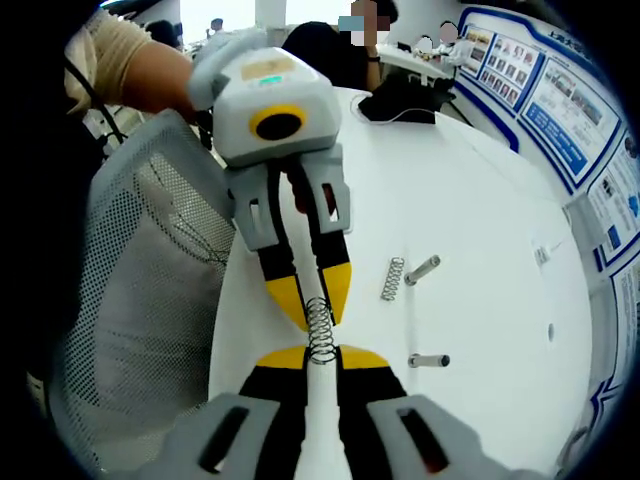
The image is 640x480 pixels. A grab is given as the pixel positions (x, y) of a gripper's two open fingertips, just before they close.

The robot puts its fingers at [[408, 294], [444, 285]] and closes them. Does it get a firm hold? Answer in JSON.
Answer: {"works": false, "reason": "slips"}

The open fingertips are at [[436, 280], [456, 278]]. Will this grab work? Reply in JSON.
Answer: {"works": false, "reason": "misses"}

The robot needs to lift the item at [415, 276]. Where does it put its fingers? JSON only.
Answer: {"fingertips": [[418, 259], [425, 284]]}

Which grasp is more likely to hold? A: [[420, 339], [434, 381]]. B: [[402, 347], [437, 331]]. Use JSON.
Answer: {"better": "A", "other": "misses"}

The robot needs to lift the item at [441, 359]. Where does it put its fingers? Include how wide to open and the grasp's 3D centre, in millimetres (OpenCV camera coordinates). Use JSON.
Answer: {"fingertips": [[411, 370], [441, 351]], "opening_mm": 40, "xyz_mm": [102, 112, 167]}

